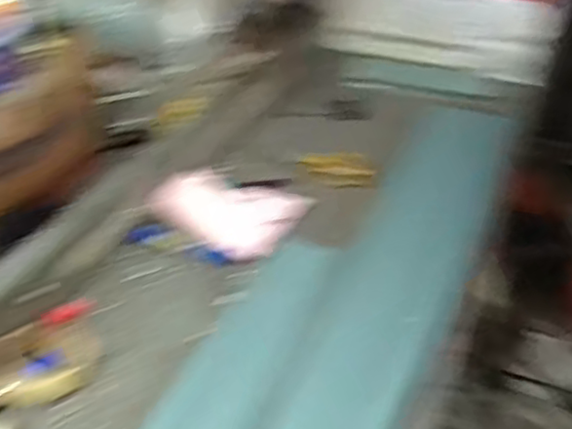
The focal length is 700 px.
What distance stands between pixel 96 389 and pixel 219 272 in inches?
8.32

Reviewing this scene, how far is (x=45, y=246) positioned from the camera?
72.7 centimetres

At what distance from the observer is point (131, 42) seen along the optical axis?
91.1cm

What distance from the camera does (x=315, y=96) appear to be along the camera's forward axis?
1.288 metres

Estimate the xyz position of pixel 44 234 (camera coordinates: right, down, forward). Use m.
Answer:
(-0.253, 0.021, 0.727)

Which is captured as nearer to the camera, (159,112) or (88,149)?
(88,149)

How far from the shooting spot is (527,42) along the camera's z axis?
4.699ft

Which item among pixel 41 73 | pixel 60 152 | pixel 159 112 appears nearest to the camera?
pixel 41 73

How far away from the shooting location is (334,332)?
0.733 meters

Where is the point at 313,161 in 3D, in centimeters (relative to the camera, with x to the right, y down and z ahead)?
(4.2, -8.3, 108.4)

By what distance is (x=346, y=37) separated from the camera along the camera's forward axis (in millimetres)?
1547

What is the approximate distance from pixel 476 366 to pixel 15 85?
4.996ft

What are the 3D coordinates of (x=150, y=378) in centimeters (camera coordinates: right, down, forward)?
(-13.6, 16.5, 69.8)

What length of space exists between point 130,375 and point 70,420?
7.3 cm

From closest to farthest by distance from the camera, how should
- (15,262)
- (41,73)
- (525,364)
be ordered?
(15,262), (41,73), (525,364)

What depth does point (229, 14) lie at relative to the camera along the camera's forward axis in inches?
41.09

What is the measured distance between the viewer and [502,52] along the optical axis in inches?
57.04

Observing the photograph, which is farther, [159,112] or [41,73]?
[159,112]

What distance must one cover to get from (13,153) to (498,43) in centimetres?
103.4

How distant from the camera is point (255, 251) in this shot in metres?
0.858

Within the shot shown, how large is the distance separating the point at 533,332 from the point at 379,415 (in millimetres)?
1554

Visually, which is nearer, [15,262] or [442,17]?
[15,262]

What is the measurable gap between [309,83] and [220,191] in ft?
1.392
